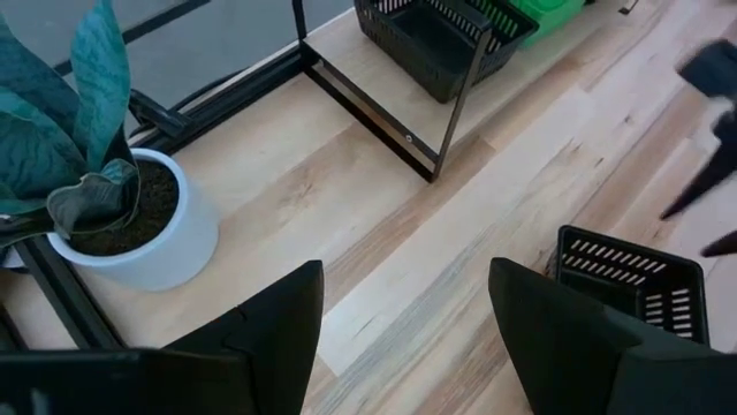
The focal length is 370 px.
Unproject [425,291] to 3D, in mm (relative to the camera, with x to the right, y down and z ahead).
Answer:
(47, 70, 331)

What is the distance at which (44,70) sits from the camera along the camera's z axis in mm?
221

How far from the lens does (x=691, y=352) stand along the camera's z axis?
5.4cm

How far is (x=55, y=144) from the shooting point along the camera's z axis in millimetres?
214

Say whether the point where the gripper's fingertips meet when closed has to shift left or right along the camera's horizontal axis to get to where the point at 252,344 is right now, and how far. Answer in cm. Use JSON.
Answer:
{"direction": "left", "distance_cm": 3.0}

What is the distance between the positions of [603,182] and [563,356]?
384mm

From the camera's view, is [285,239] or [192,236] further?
[285,239]

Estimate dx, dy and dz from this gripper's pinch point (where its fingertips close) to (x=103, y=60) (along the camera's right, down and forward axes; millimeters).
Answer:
(-150, -97, 82)

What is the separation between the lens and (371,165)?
1.261ft

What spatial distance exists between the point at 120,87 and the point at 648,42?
23.66 inches

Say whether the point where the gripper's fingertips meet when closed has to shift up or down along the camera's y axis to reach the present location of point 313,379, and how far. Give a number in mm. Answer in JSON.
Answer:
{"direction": "down", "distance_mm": 115}

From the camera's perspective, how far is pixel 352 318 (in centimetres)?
31.8

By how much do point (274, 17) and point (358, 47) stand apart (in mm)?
1554

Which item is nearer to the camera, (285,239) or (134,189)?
(134,189)

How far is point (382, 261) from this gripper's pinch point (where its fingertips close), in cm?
23.3

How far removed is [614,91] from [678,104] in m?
0.077

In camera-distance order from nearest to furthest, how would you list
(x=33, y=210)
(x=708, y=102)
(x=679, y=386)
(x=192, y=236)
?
(x=679, y=386) → (x=33, y=210) → (x=192, y=236) → (x=708, y=102)

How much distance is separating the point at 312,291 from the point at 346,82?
0.328 metres

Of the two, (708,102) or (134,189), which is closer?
(134,189)

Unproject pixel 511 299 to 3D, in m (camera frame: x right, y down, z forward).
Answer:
(0.034, 0.021, 0.091)

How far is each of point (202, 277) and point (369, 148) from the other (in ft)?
0.667

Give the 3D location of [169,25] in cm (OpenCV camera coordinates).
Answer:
(-91.0, -83.4, 166.1)

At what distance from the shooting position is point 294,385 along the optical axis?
8.0 cm

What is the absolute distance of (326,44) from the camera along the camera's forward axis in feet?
1.293

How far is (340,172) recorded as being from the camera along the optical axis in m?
0.379

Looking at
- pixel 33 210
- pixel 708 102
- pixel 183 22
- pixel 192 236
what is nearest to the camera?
pixel 33 210

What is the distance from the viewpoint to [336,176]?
376 millimetres
